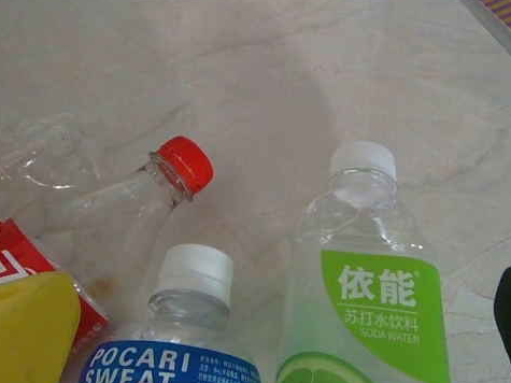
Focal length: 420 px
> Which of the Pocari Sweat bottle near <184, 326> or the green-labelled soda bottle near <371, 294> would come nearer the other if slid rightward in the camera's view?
the Pocari Sweat bottle
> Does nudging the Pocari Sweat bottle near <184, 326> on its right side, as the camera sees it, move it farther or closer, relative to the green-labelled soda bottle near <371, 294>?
farther
